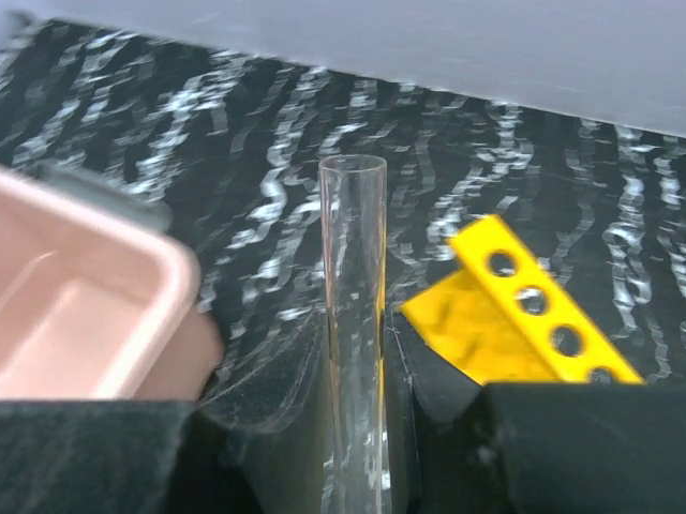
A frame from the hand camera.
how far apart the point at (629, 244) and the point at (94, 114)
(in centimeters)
Looks like 57.0 cm.

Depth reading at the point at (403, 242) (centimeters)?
It's roughly 42.3 cm from the lens.

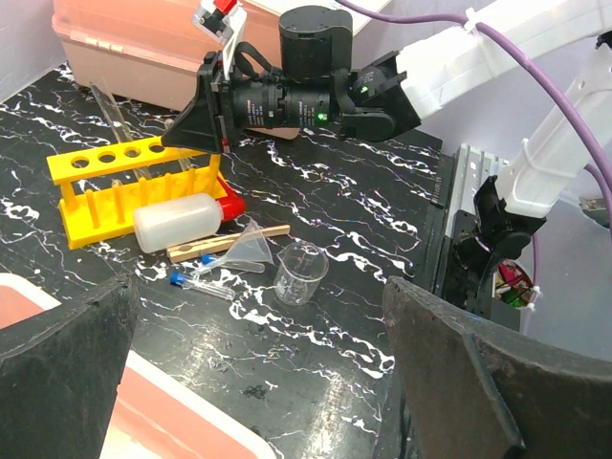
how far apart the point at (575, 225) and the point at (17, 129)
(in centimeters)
Looks like 96.1 cm.

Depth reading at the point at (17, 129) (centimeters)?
It's roughly 59.4 cm from the lens.

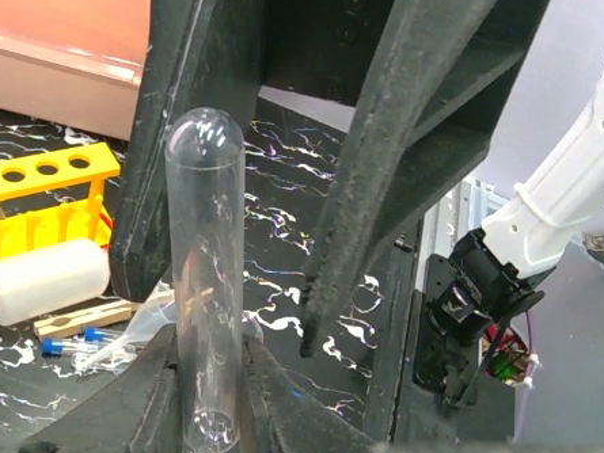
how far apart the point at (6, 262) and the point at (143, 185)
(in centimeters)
Looks like 45.1 cm.

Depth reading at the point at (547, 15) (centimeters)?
It's roughly 76.7 cm from the lens.

